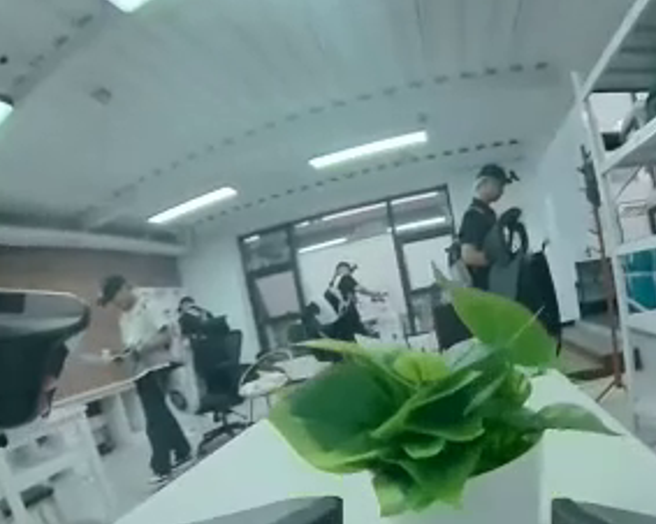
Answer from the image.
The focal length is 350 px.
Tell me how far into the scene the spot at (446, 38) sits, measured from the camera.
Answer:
The depth is 264.9 cm.
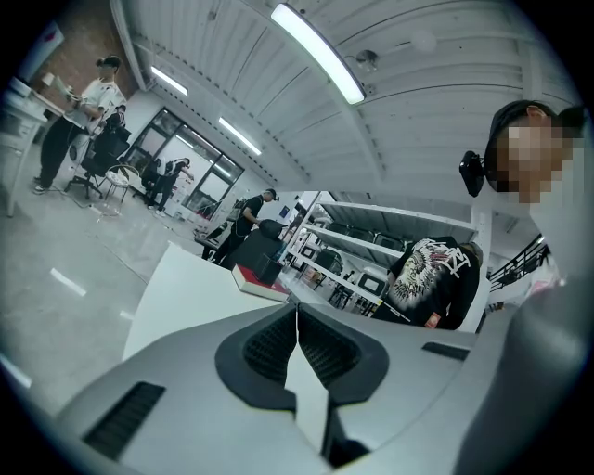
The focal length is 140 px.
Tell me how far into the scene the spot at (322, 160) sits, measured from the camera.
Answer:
The depth is 285.3 cm.
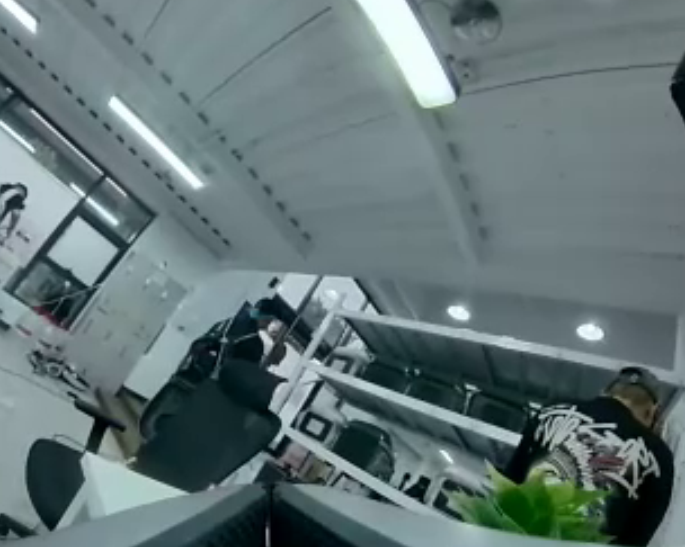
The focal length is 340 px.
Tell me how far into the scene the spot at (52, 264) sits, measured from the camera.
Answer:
The depth is 365.2 cm.
